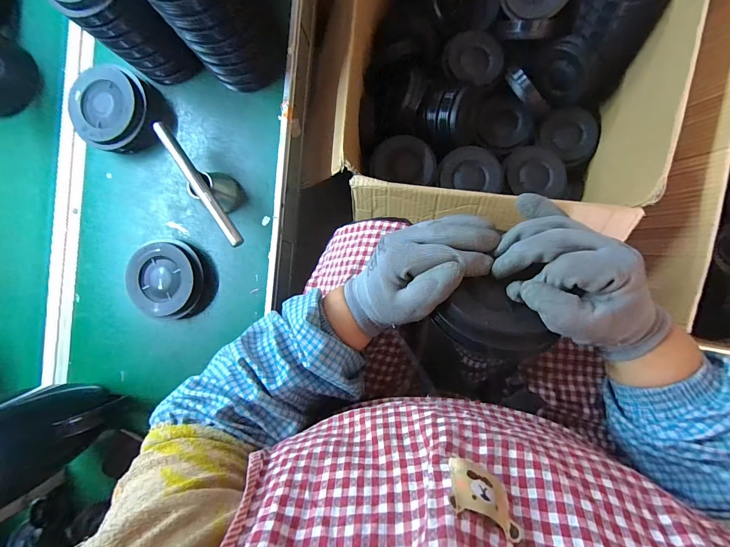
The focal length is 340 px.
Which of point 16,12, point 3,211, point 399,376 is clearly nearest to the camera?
point 399,376

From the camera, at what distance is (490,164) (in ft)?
2.057

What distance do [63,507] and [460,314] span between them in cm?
68.9

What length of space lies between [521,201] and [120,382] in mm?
627

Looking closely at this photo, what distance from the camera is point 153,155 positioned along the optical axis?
1.753 ft

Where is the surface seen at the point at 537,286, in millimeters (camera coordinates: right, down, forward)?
(127, 10, 248)

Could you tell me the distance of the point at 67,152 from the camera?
545 millimetres

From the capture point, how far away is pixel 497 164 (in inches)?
24.86

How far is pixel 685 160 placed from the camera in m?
0.526

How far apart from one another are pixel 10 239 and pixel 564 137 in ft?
4.255

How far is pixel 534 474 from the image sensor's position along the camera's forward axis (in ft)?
0.700

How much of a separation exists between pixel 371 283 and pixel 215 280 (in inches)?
12.82

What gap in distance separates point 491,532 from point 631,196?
62.8 centimetres

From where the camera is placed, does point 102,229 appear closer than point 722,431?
No

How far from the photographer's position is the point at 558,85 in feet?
2.123

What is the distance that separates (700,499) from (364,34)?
73.5 centimetres

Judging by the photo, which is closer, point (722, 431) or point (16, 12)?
point (722, 431)

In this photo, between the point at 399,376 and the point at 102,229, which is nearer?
the point at 399,376

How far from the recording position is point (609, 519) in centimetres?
19.4

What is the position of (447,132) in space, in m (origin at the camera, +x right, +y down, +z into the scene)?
(0.149, -0.254, 0.607)

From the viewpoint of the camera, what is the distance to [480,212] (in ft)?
1.659

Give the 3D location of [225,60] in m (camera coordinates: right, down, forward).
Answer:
(-0.197, -0.300, 0.474)

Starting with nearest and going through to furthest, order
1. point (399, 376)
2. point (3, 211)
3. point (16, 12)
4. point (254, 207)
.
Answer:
point (399, 376) → point (254, 207) → point (16, 12) → point (3, 211)
